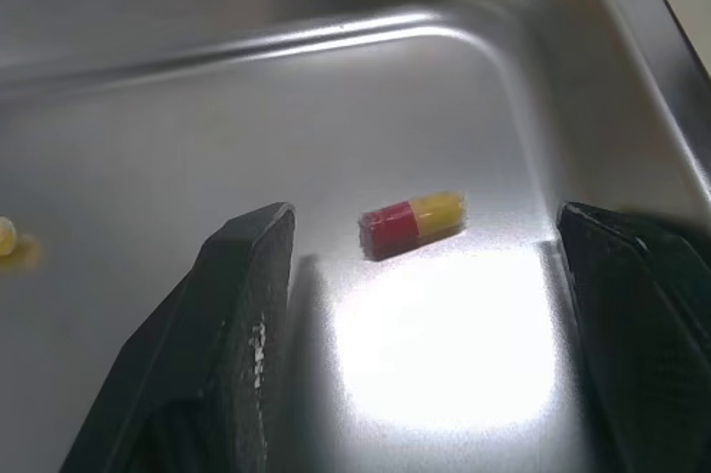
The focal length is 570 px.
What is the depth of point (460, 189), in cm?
12.3
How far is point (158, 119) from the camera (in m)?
0.14
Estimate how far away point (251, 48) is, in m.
0.15
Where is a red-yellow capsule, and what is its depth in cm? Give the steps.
Position in the image: (413, 222)
Opposite edges: (360, 241), (463, 207)
Size in the image = sqrt((463 - 360)**2 + (241 - 207)**2) = 108 px
Actual size ~ 2.3 cm
Depth = focal length * actual size / size in the image = 570 * 2.3 / 108 = 12.1 cm
